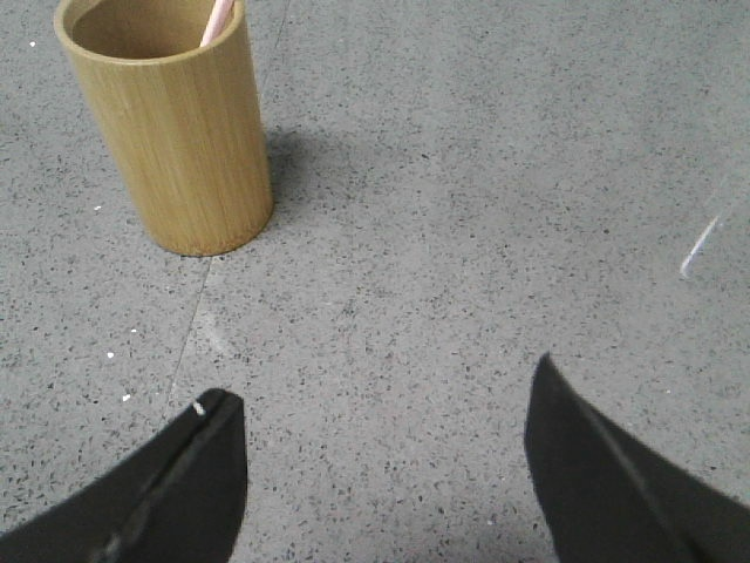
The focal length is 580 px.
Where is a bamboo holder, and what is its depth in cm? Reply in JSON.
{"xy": [176, 141], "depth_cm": 27.0}
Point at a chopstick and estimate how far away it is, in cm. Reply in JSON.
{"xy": [217, 20], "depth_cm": 27.4}
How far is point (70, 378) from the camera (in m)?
0.294
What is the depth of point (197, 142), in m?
0.275
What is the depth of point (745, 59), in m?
0.471
